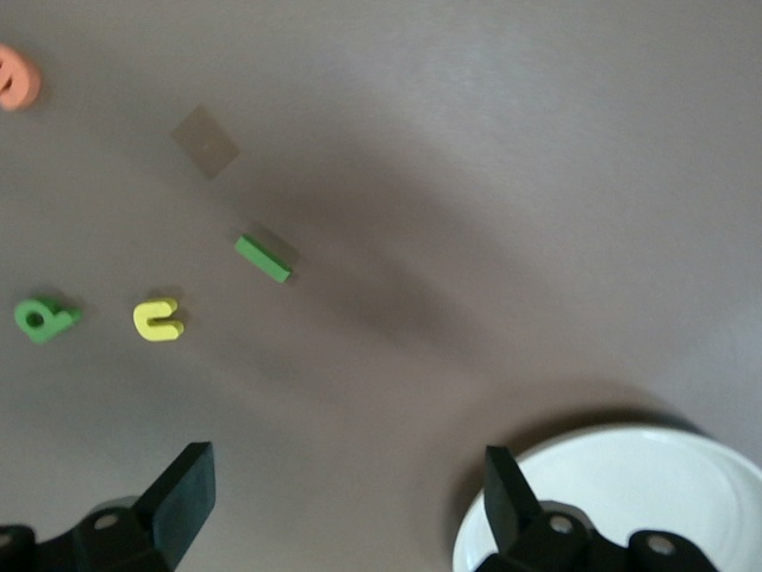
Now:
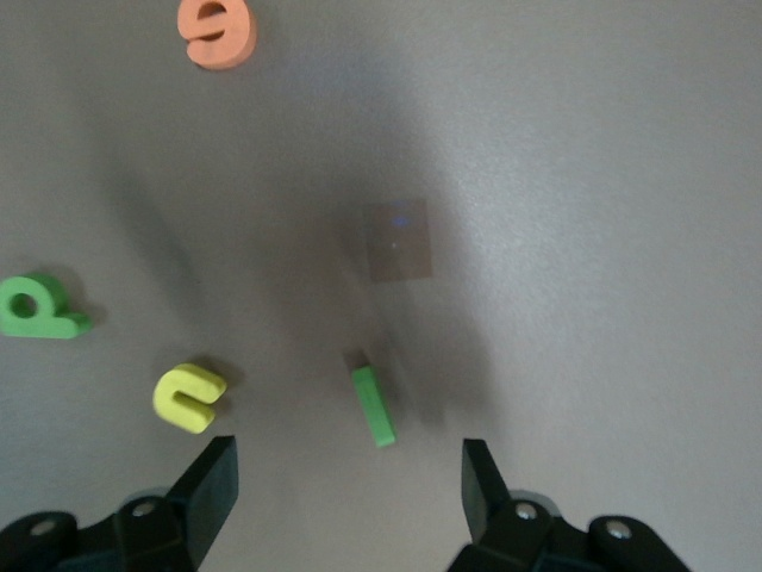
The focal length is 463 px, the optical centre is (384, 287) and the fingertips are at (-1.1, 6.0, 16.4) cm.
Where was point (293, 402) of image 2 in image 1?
[219, 287]
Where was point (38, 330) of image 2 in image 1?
[51, 329]
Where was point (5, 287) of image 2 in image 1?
[18, 312]
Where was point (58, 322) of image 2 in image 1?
[59, 318]
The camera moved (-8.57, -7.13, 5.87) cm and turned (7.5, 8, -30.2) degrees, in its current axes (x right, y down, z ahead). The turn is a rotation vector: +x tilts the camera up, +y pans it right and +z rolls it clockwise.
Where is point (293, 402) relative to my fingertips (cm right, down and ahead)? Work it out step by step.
Match in image 1: (219, 287)
Lens distortion: small
Corrected for the turn = (219, 287) rotated by (-7.5, -8, 30.2) degrees = (154, 242)
Disparity in y = 242 − 402 = -160 px
Pixels from centre = 242 − 287 = -45 px
Depth = (focal length × move down − pixels from centre × move ahead) / disparity = (463 × (-7.13) − (-45) × 5.87) / (-160) = (-3301.19 − (-264.15)) / (-160) = -3037.04 / (-160) = 19.0 cm
Right of the camera = (x − centre x) × depth / focal length = (293 − 384) × 19.0 / 463 = -3.7 cm
Down from the camera = (y − centre y) × depth / focal length = (402 − 287) × 19.0 / 463 = 4.7 cm
Offset = (right, down, depth) − fingertips = (-3.7, 4.7, 19.0) − (-1.1, 6.0, 16.4) = (-2.6, -1.3, 2.6) cm
Between the fingers? no
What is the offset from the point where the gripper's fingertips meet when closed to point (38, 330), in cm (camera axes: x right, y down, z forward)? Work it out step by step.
Match in image 1: (51, 329)
Lens distortion: small
Corrected for the turn = (51, 329) rotated by (-7.5, -8, 30.2) degrees = (-42, 184)
Disparity in y = 184 − 330 = -146 px
Pixels from centre = 184 − 287 = -103 px
Depth = (focal length × move down − pixels from centre × move ahead) / disparity = (463 × (-7.13) − (-103) × 5.87) / (-146) = (-3301.19 − (-604.61)) / (-146) = -2696.58 / (-146) = 18.5 cm
Right of the camera ≈ -14.0 cm
Down from the camera ≈ 1.7 cm
Offset = (right, down, depth) − fingertips = (-14.0, 1.7, 18.5) − (-1.1, 6.0, 16.4) = (-12.9, -4.3, 2.1) cm
Between the fingers? no
